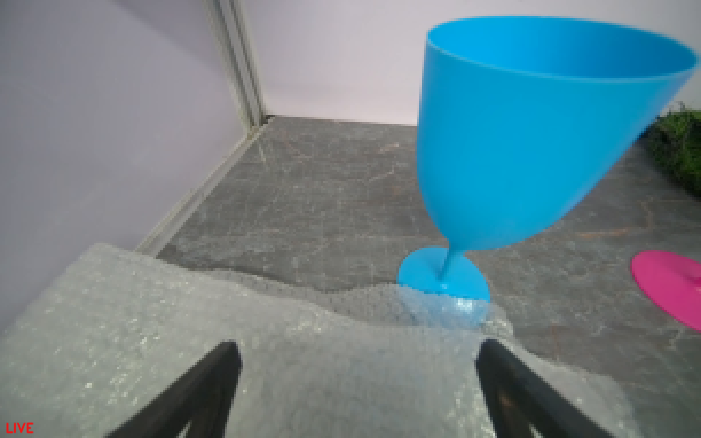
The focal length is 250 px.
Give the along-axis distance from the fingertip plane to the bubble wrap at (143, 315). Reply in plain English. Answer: Around 68 millimetres forward.
